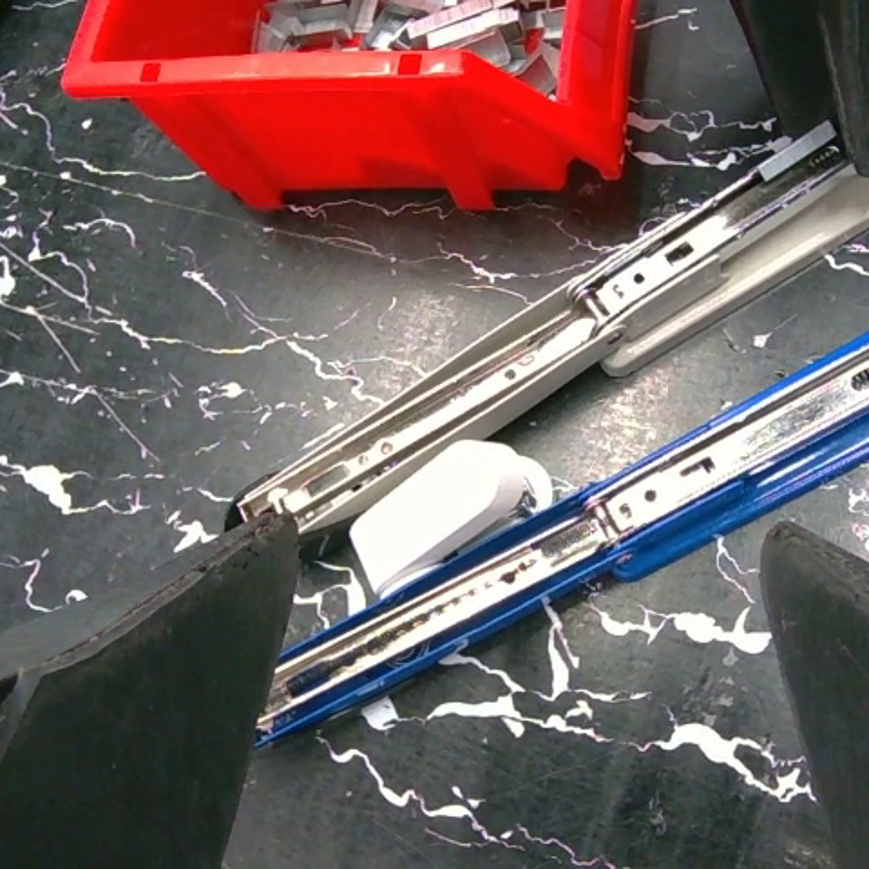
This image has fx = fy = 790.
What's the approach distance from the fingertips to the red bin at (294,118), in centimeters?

16.7

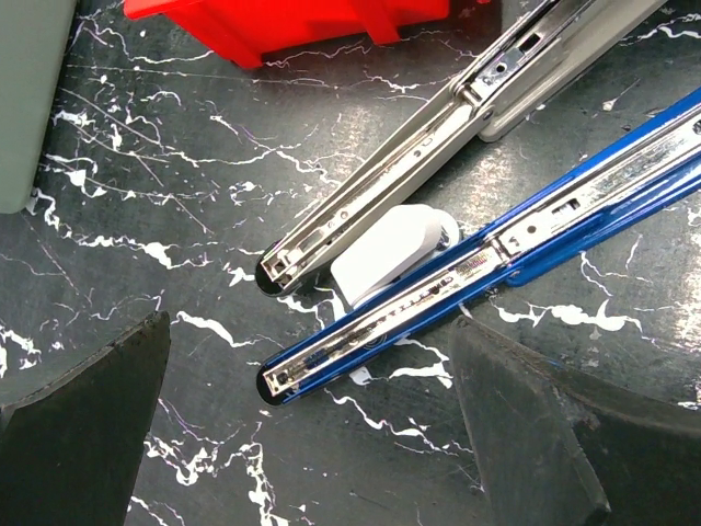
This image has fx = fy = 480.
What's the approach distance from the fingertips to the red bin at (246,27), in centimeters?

19.3

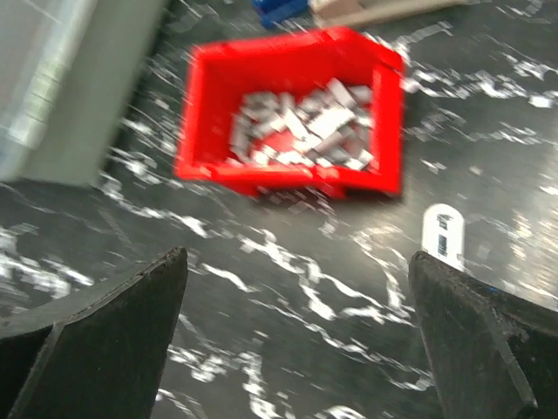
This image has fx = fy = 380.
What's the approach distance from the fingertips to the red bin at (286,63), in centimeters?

23.1

